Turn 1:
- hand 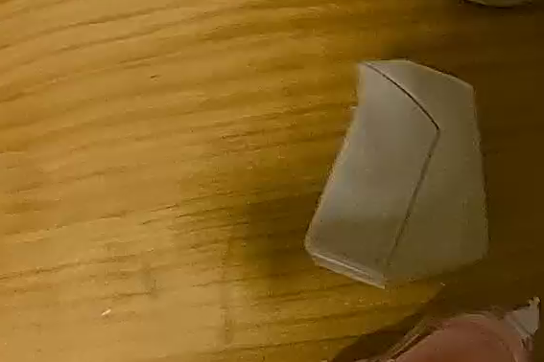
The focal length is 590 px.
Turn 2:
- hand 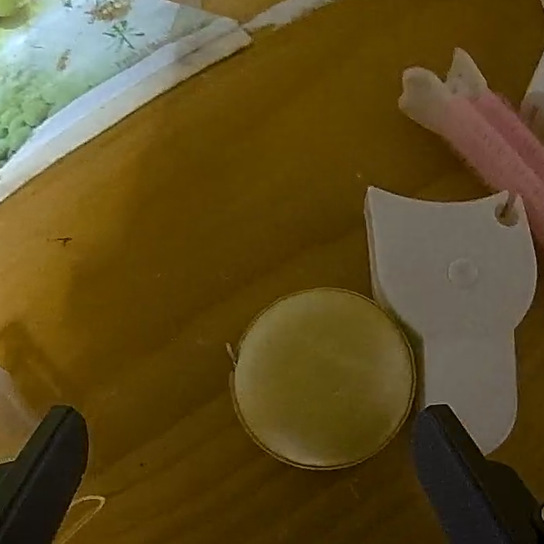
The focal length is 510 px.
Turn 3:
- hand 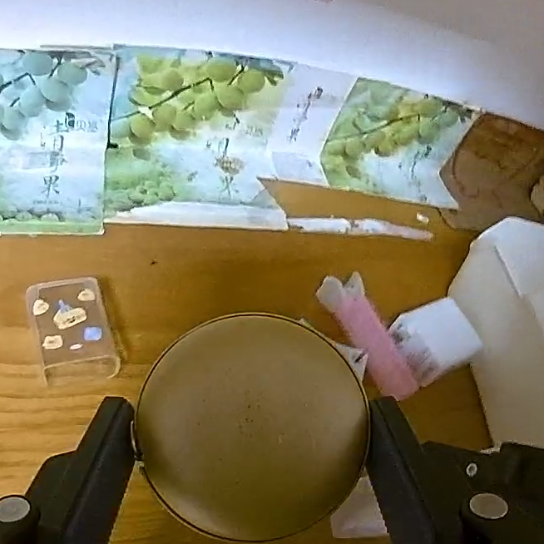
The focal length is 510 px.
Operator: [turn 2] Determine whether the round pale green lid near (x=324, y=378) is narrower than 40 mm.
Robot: Nope.
